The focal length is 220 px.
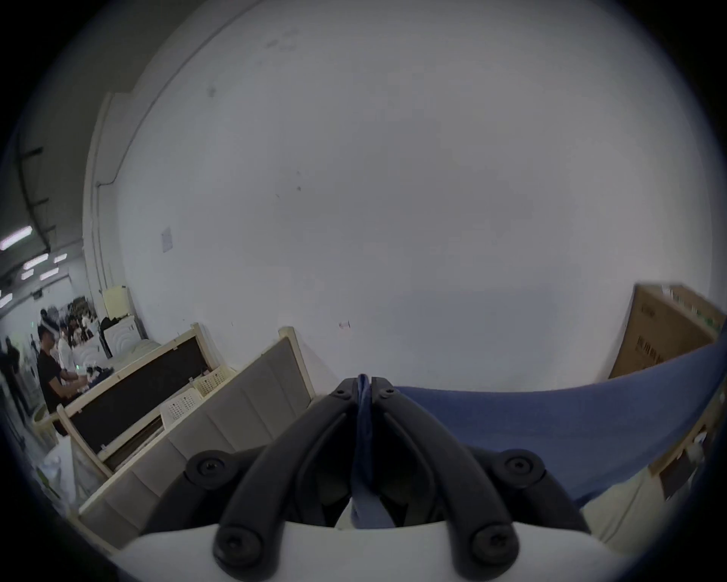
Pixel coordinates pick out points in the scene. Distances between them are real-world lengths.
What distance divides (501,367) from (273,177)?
3.746 ft

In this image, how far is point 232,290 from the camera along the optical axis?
3.166 ft

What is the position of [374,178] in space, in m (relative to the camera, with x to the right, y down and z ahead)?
(0.033, -0.357, 0.619)

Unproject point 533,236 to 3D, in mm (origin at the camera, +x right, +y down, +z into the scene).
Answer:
(524, -171, 518)

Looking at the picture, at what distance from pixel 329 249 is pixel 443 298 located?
16.66 inches

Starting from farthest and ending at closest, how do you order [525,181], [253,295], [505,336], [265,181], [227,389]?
[253,295] > [265,181] > [505,336] > [227,389] > [525,181]

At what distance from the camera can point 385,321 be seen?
76.4 cm

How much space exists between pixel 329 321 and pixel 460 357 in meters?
0.52

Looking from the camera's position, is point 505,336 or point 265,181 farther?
point 265,181

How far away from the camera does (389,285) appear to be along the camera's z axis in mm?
718

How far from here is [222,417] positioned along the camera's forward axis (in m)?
0.50

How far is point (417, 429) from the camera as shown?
2.51 inches

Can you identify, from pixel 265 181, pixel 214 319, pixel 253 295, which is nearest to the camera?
pixel 265 181

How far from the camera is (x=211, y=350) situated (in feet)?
4.03

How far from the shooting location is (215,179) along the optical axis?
2.628 ft

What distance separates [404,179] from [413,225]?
0.487ft

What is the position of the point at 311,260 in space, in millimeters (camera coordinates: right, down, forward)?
(-196, -116, 778)

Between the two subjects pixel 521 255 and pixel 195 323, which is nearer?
pixel 521 255

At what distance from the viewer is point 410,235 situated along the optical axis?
64.5 cm

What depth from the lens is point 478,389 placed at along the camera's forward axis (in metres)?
0.73

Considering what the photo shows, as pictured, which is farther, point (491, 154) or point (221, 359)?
point (221, 359)

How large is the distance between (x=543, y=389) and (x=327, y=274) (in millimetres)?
1014

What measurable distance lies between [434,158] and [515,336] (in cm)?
64.9
